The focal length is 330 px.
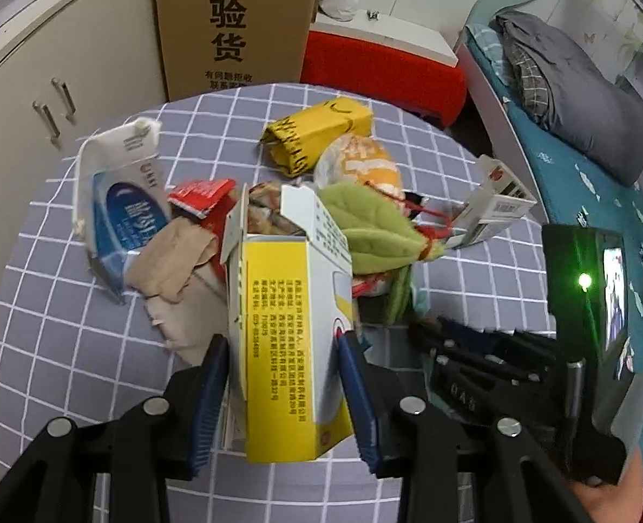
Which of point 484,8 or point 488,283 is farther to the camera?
point 484,8

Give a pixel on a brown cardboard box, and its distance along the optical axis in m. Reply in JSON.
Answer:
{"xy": [232, 5], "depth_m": 0.680}

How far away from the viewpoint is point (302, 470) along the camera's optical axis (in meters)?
0.192

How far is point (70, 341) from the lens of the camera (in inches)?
7.43

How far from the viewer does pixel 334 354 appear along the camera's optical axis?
0.364 feet

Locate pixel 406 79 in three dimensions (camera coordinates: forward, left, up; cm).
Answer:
(124.7, -38.7, 77.3)

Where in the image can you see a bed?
(568, 178)

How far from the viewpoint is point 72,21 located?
1.214 ft

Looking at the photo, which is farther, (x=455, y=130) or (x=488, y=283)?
(x=455, y=130)

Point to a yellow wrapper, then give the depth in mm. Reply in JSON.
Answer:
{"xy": [316, 135], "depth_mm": 260}

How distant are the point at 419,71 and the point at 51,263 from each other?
1.436 m

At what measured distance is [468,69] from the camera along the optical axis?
4.179ft

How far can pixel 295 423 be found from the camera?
0.094m

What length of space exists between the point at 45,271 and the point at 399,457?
28.3cm

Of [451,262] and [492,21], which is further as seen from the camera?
[492,21]

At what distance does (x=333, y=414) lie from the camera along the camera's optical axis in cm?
10.6

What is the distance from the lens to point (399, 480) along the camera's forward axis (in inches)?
7.83

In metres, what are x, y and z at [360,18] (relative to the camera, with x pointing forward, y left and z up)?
(1.158, -0.202, 1.045)

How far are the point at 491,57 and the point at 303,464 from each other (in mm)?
1646

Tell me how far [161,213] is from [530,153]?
115.6 centimetres
